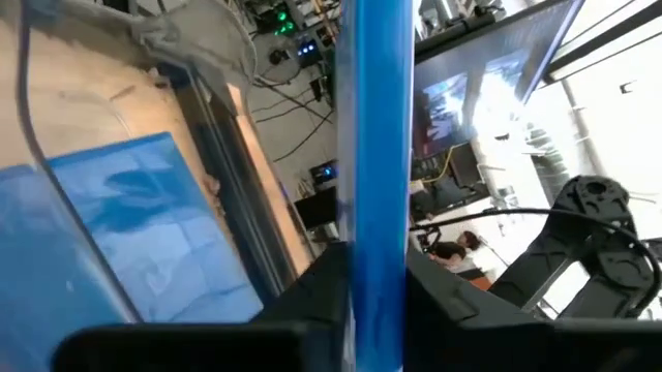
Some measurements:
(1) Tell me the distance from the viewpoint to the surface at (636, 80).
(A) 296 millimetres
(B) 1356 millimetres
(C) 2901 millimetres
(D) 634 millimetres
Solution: (C)
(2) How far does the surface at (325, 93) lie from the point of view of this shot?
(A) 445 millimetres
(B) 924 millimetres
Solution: (B)
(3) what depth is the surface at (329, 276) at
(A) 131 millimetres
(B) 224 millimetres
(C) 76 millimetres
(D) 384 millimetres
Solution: (C)
